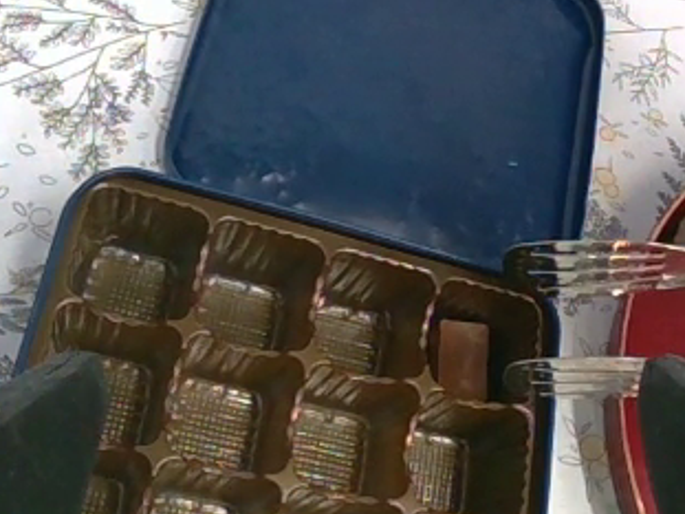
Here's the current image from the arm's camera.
What's the 3D distance the spot at pixel (624, 484) to the spot at pixel (404, 25) (centimeters)? Leave out the unit. Answer: 22.9
What's the 3D distance the spot at pixel (36, 164) to the spot at pixel (401, 232) (centimeters)? Leave out the unit. Answer: 15.1
What's the 3D distance the spot at pixel (128, 298) to the spot at pixel (375, 91) (centimeters)? Leave out the unit. Answer: 14.8
Checking: how far is the spot at pixel (128, 298) from my camera right now (centimeters)? Leave out the unit. Answer: 36.4
Identify whichever of the spot at pixel (404, 25) and the spot at pixel (36, 164) lies farther from the camera. Answer: spot at pixel (404, 25)
